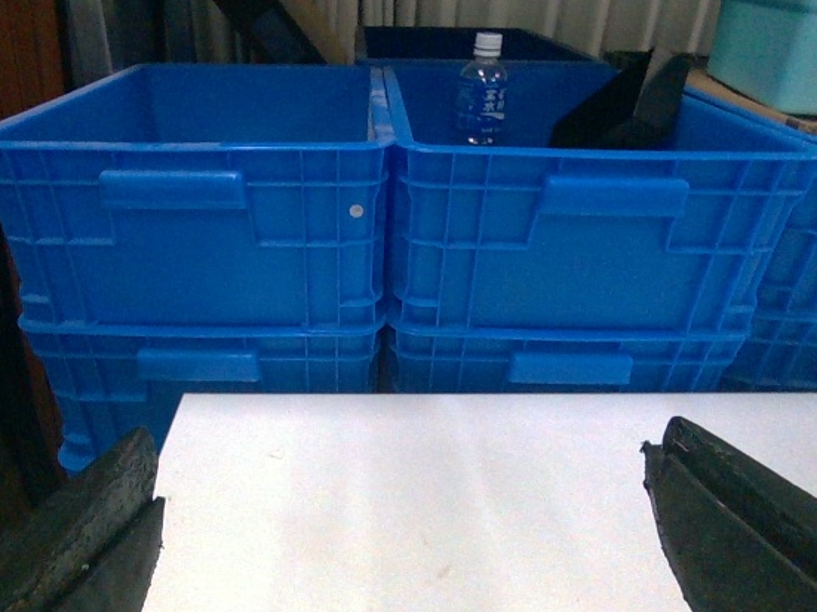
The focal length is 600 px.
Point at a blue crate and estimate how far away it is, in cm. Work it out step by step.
Position in the image: (426, 360)
Opposite edges: (387, 358), (734, 358)
Span in the image = 734 - 387 = 347 px
Actual span: about 30.2 cm
Depth = focal length * actual span / span in the image = 600 * 30.2 / 347 = 52.2 cm
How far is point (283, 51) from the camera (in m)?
1.203
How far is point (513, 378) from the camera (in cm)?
51.1
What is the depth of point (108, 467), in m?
0.088
